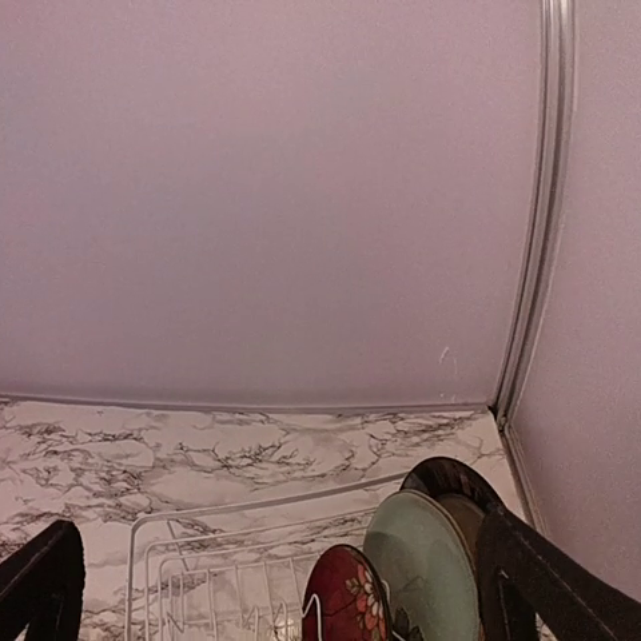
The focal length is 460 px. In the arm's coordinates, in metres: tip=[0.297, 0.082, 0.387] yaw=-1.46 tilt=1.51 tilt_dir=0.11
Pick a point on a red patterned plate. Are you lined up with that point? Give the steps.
Red patterned plate: pixel (346, 608)
Where the gripper would land if lowered straight down: below the image
Error right in the image ≈ 0.040 m
Error up in the image ≈ 0.111 m
Image right, in the arm's axes = (cos(yaw), sin(yaw)) = (cos(-1.46), sin(-1.46)) = (0.111, -0.994)
Image up, in the arm's axes = (-sin(yaw), cos(yaw)) = (0.994, 0.111)
Move = error right · image right + error up · image up = 0.040 · (0.111, -0.994) + 0.111 · (0.994, 0.111) = (0.115, -0.027) m
New position = tip + move = (0.297, 0.082) + (0.115, -0.027) = (0.412, 0.055) m
Length of the move = √(0.115² + (-0.027)²) = 0.118 m
Lined up (within 0.02 m)? 0.118 ≥ 0.02, so no
